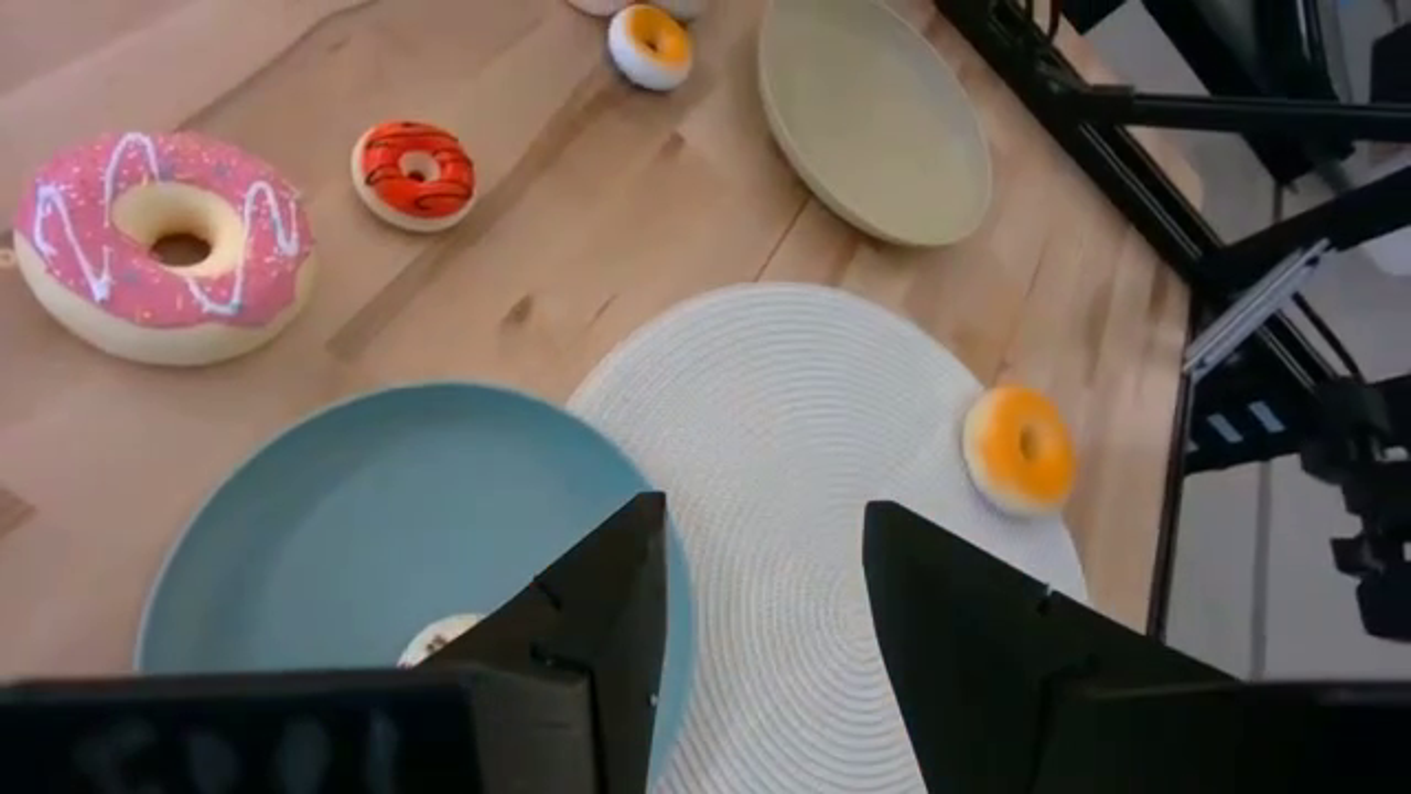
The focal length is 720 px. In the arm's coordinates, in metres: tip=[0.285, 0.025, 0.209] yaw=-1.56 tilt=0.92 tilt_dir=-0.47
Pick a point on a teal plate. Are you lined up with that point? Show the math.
Teal plate: at (334, 541)
Where the gripper would land, going straight down: (456, 651)
Offset right in the picture ≈ -0.051 m
Offset up in the picture ≈ 0.036 m
Picture right, in the arm's axes = (cos(yaw), sin(yaw)) = (cos(-1.56), sin(-1.56)) = (0.011, -1.000)
Picture up, in the arm's axes = (-sin(yaw), cos(yaw)) = (1.000, 0.011)
Move = offset right · picture right + offset up · picture up = -0.051 · (0.011, -1.000) + 0.036 · (1.000, 0.011) = (0.035, 0.051) m
Target = tip + move = (0.285, 0.025) + (0.035, 0.051) = (0.320, 0.076) m
Distance to move = √(0.035² + 0.051²) = 0.062 m
Lined up (within 0.02 m)? 0.062 ≥ 0.02, so no
